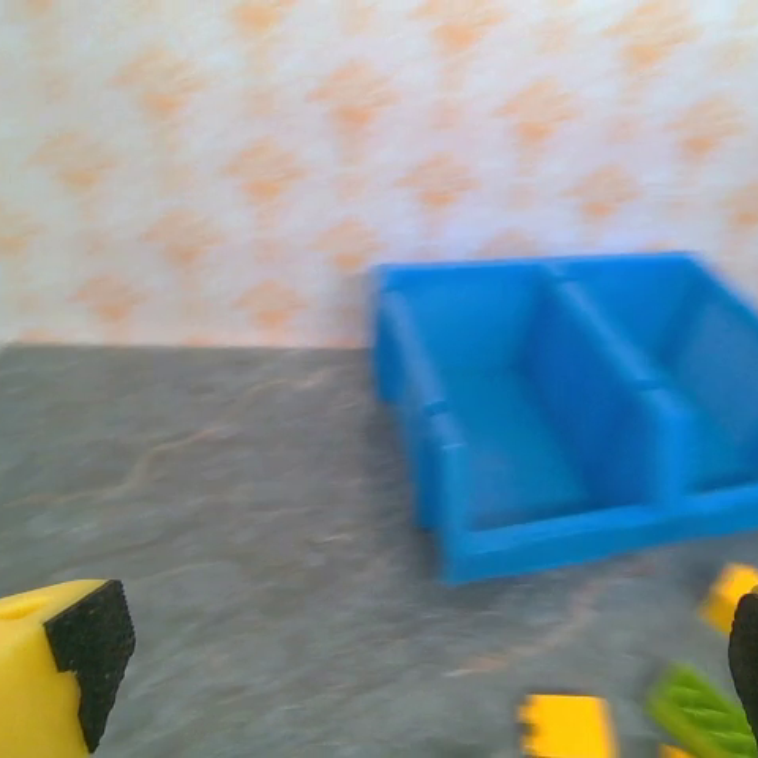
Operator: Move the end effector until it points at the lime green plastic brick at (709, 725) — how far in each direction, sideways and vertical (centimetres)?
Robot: 15.3 right; 24.5 down
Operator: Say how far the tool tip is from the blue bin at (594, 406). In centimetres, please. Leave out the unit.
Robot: 38.5
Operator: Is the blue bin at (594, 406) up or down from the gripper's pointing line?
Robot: down
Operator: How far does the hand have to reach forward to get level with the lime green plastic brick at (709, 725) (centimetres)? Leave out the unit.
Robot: 15.4
